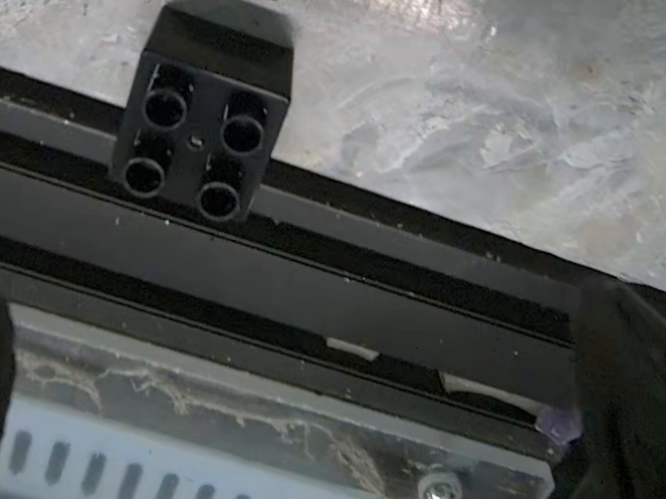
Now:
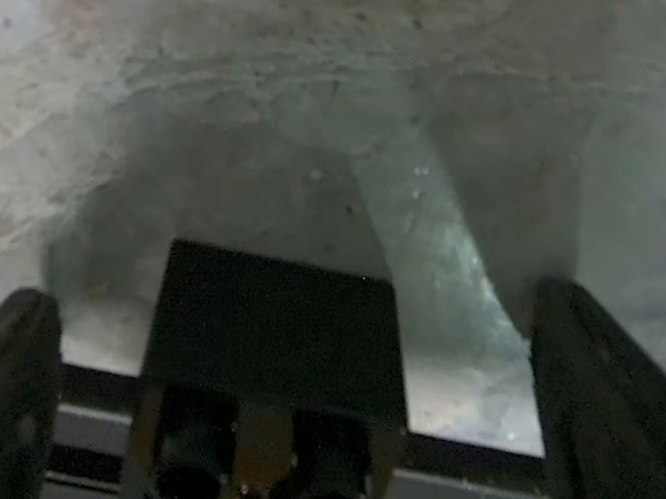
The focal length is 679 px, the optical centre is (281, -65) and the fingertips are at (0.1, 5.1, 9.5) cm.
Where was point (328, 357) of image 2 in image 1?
[250, 69]
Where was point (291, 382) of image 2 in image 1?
[228, 73]
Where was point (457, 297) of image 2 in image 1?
[331, 64]
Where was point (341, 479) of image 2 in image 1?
[249, 116]
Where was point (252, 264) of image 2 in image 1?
[210, 25]
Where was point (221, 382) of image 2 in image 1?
[183, 66]
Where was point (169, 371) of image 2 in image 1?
[154, 57]
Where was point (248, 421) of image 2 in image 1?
[195, 92]
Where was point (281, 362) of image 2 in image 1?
[223, 65]
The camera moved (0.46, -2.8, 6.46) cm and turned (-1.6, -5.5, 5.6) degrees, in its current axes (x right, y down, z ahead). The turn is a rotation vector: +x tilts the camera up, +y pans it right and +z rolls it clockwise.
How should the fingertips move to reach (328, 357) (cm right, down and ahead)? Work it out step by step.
Match in image 1: (250, 69)
Lens distortion: small
With the camera's turn undone = (250, 69) rotated by (1.6, 5.5, -5.6) degrees = (327, 49)
Shift in y = 49 - 357 = -308 px
Pixels from centre = 49 - (-65) = 114 px
Depth = (focal length * move down - pixels from centre * move ahead) / shift = (679 * (-2.8) - 114 * 6.46) / (-308) = (-1901.2 - 736.44) / (-308) = -2637.64 / (-308) = 8.6 cm
Right of the camera ~ 0.6 cm
Down from the camera ~ 5.0 cm
From the fingertips = (right, down, depth) - fingertips = (0.6, 5.0, 8.6) - (0.1, 5.1, 9.5) = (0.5, -0.1, -0.9) cm
Is that point where the fingertips would close? yes
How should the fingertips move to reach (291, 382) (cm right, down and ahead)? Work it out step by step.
Match in image 1: (228, 73)
Lens distortion: small
With the camera's turn undone = (228, 73) rotated by (1.6, 5.5, -5.6) degrees = (306, 54)
Shift in y = 54 - 382 = -328 px
Pixels from centre = 54 - (-65) = 119 px
Depth = (focal length * move down - pixels from centre * move ahead) / shift = (679 * (-2.8) - 119 * 6.46) / (-328) = (-1901.2 - 768.74) / (-328) = -2669.94 / (-328) = 8.1 cm
Right of the camera ~ 0.1 cm
Down from the camera ~ 5.0 cm
From the fingertips = (right, down, depth) - fingertips = (0.1, 5.0, 8.1) - (0.1, 5.1, 9.5) = (0.0, -0.1, -1.4) cm
Is that point where the fingertips would close? yes
